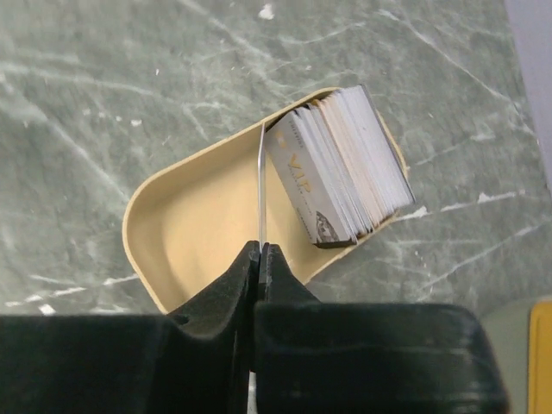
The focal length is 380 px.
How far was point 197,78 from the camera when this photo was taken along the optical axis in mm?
269

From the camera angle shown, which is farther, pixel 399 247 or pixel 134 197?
pixel 399 247

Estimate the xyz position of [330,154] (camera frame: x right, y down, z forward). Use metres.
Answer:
(0.034, -0.032, 0.229)

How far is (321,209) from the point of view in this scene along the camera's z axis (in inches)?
9.46

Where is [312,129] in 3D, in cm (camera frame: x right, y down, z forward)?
(2.2, -4.7, 22.8)

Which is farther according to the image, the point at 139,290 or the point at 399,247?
the point at 399,247

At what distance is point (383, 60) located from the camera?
326 mm

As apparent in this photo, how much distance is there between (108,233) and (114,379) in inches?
8.91

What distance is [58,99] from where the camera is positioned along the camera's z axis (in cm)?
23.7

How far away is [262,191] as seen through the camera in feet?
0.89

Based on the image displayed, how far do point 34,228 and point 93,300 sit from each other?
5.6 cm

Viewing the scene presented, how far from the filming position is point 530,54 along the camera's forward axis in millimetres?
376

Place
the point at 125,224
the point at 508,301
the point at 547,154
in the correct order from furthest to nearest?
the point at 547,154
the point at 508,301
the point at 125,224

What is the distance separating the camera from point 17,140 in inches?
8.93

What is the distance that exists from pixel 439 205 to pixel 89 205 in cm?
27.8

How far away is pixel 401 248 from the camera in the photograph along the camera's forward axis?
12.19 inches

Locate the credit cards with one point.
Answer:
[341,168]

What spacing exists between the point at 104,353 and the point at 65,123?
0.804 ft

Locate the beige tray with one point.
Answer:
(166, 234)
